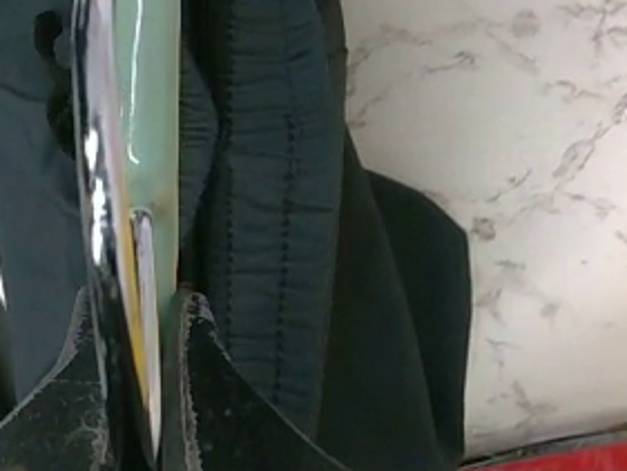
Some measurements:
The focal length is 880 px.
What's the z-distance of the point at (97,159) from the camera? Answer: About 11.9 centimeters
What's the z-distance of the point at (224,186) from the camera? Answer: About 19.4 centimeters
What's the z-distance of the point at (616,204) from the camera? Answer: About 43.6 centimeters
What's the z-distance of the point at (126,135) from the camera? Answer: About 12.4 centimeters
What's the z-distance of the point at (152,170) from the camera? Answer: About 12.7 centimeters
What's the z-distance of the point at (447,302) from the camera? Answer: About 40.9 centimeters
